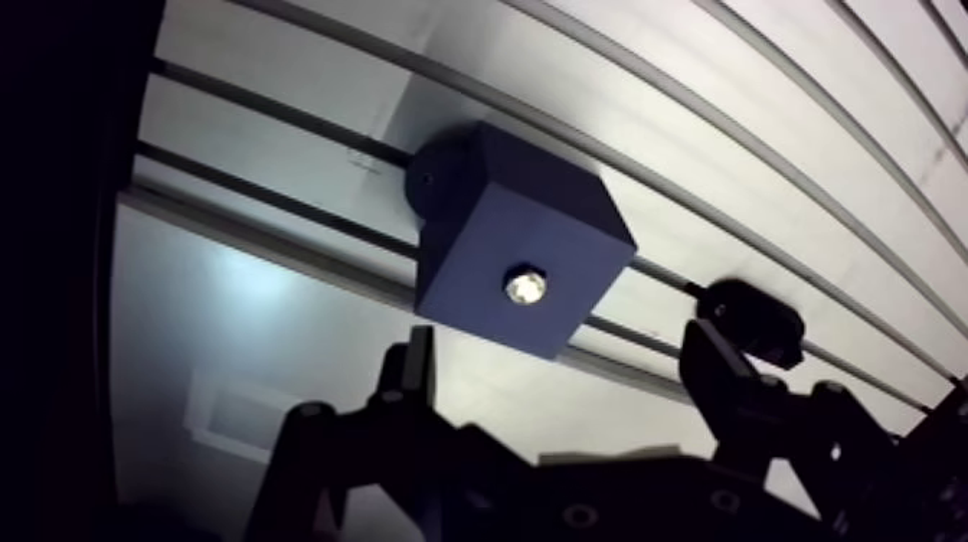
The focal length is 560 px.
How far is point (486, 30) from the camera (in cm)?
24.1
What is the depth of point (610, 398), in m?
0.380
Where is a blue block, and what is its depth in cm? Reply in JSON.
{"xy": [516, 209], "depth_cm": 22.0}
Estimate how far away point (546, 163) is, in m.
0.264
